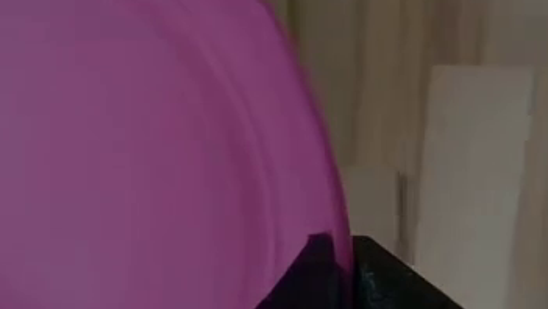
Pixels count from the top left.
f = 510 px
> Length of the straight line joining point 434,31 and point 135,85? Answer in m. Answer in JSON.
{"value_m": 0.124}
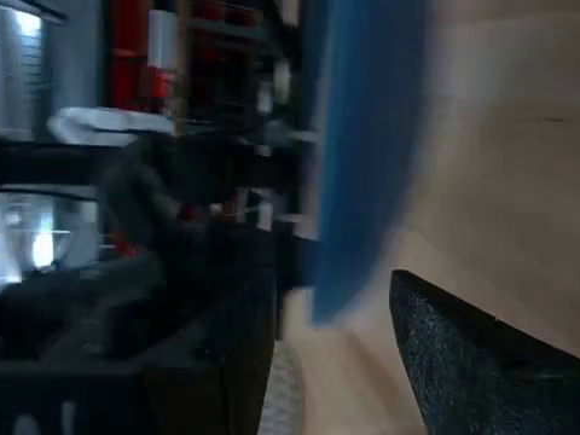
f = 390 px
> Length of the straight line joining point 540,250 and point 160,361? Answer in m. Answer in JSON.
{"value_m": 0.186}
